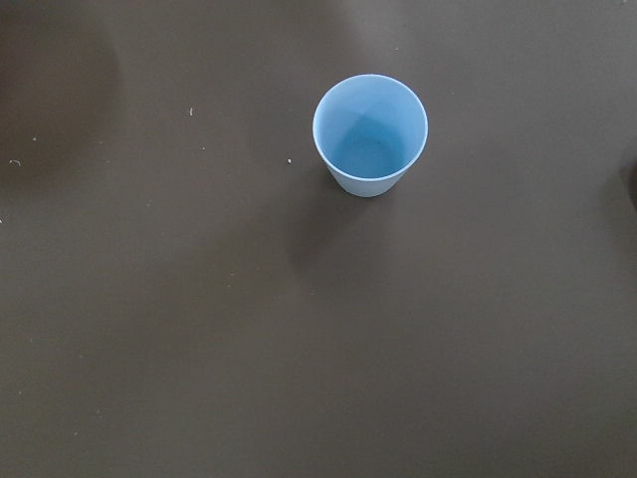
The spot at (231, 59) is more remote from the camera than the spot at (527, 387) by 2.4 in.
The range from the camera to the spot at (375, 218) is 15.2 in.
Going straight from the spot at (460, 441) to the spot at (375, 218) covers 7.3 in.
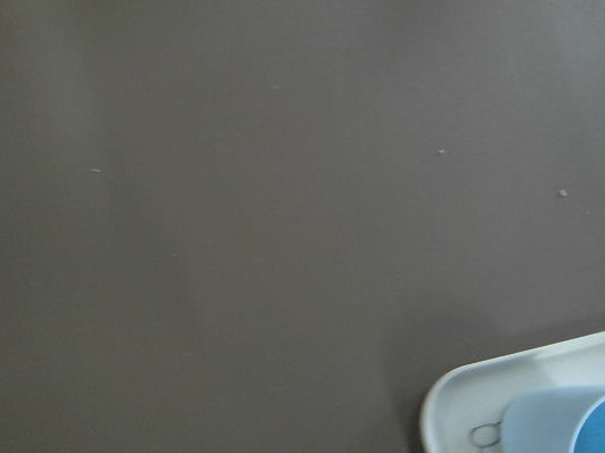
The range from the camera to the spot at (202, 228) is 12.2 in.
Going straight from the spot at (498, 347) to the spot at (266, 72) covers 8.6 in.
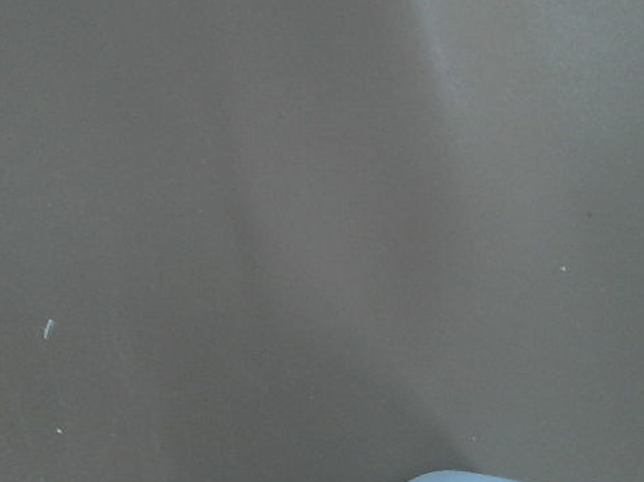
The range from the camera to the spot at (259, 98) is 9.6 in.
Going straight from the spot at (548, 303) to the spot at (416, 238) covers 2.2 in.
